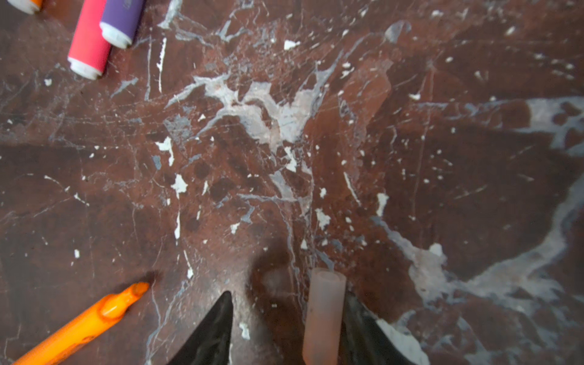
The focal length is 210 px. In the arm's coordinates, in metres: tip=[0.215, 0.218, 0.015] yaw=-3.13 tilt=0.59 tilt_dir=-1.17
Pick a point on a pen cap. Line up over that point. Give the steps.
Pen cap: pixel (323, 309)
Spot straight below the gripper: (286, 293)
Error right in the picture ≈ 0.019 m
Error up in the picture ≈ -0.002 m
Picture right, in the arm's axes = (cos(yaw), sin(yaw)) = (cos(-3.13), sin(-3.13)) = (-1.000, -0.012)
Picture up, in the arm's axes = (-sin(yaw), cos(yaw)) = (0.012, -1.000)
Move = error right × picture right + error up × picture up = 0.019 × (-1.000, -0.012) + (-0.002) × (0.012, -1.000) = (-0.019, 0.002) m
Target = tip + move = (0.215, 0.218) + (-0.019, 0.002) = (0.196, 0.220) m
Length of the move = √((-0.019)² + 0.002²) = 0.019 m
Lined up already (within 0.02 m)? 0.019 < 0.02, so yes
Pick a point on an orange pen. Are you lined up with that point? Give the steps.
Orange pen: pixel (106, 312)
Spot straight below the gripper: (286, 293)
Error right in the picture ≈ -0.095 m
Error up in the picture ≈ -0.012 m
Picture right, in the arm's axes = (cos(yaw), sin(yaw)) = (cos(-3.13), sin(-3.13)) = (-1.000, -0.012)
Picture up, in the arm's axes = (-sin(yaw), cos(yaw)) = (0.012, -1.000)
Move = error right × picture right + error up × picture up = -0.095 × (-1.000, -0.012) + (-0.012) × (0.012, -1.000) = (0.095, 0.013) m
Target = tip + move = (0.215, 0.218) + (0.095, 0.013) = (0.310, 0.231) m
Length of the move = √(0.095² + 0.013²) = 0.096 m
Lined up (within 0.02 m)? 0.096 ≥ 0.02, so no
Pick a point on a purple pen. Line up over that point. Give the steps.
Purple pen: pixel (118, 24)
Spot straight below the gripper: (286, 293)
Error right in the picture ≈ -0.095 m
Error up in the picture ≈ 0.139 m
Picture right, in the arm's axes = (cos(yaw), sin(yaw)) = (cos(-3.13), sin(-3.13)) = (-1.000, -0.012)
Picture up, in the arm's axes = (-sin(yaw), cos(yaw)) = (0.012, -1.000)
Move = error right × picture right + error up × picture up = -0.095 × (-1.000, -0.012) + 0.139 × (0.012, -1.000) = (0.097, -0.138) m
Target = tip + move = (0.215, 0.218) + (0.097, -0.138) = (0.312, 0.080) m
Length of the move = √(0.097² + (-0.138)²) = 0.169 m
Lined up already (within 0.02 m)? 0.169 ≥ 0.02, so no
